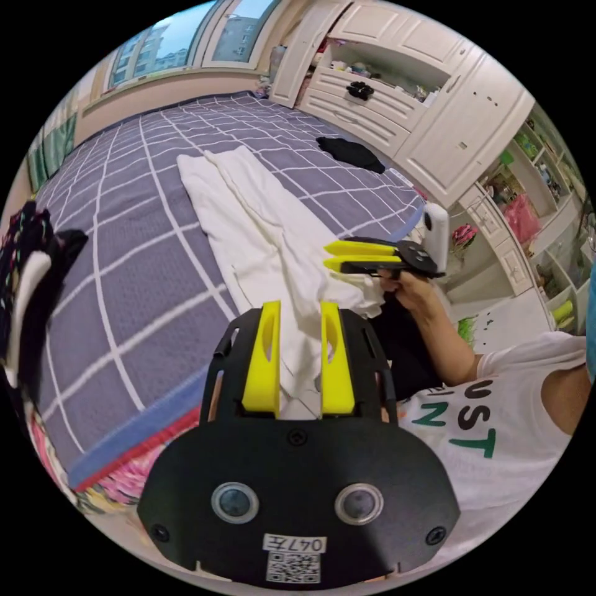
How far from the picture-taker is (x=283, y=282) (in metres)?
0.333

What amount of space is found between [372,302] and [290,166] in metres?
0.634

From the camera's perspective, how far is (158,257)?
0.280 m

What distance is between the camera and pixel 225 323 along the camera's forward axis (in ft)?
0.917

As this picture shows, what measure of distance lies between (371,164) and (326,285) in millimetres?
1100

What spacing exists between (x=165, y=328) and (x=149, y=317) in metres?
0.040

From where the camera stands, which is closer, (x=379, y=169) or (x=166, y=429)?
(x=166, y=429)

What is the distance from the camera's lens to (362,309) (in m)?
0.372

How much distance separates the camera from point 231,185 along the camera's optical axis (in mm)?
415

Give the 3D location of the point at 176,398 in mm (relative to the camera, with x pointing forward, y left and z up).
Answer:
(203, 187, -147)

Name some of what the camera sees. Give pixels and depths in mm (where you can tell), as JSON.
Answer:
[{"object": "black garment", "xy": [351, 152], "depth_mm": 840}, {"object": "bed", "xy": [124, 248]}, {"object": "white short sleeve", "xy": [248, 211], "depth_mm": 395}]

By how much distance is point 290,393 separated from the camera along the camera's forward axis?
0.837 feet

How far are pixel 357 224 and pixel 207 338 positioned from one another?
55.9 cm

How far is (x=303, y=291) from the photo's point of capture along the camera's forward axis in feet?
1.058

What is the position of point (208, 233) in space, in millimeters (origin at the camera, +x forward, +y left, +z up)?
(338, 201, 152)

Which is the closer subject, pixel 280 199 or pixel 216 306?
pixel 216 306

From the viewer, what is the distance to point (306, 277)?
344 millimetres

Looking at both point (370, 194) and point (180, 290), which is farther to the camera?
point (370, 194)
